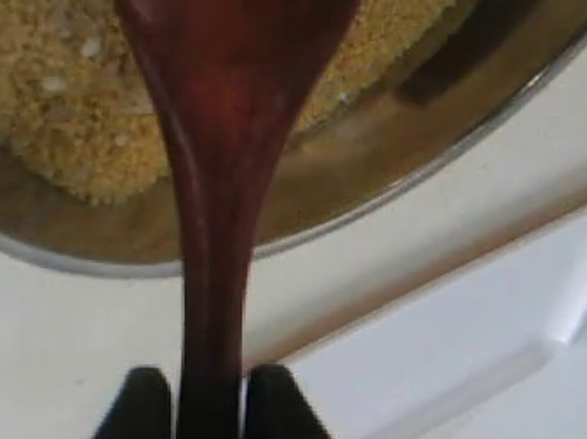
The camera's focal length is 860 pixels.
[request] What's the range from the camera to the wooden spoon at column 242, row 49?
[reply] Roughly 4.2 in.
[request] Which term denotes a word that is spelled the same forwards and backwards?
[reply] Such a word is called a palindrome.
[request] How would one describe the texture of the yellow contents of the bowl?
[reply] The contents have a fine, granular texture with some paler bits mixed in.
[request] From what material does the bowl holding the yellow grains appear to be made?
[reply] The bowl appears to be made of shiny metal.
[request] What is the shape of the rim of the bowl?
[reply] The rim of the bowl is curved, in the manner of a circle.
[request] I'd like to know the distance between pixel column 502, row 161 and the white tray at column 478, row 326.
[reply] Roughly 6.1 in.
[request] the depth at pixel column 128, row 112?
[reply] Roughly 5.5 in.
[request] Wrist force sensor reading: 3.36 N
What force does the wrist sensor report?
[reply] The wrist sensor reports a force of 3.36 N.
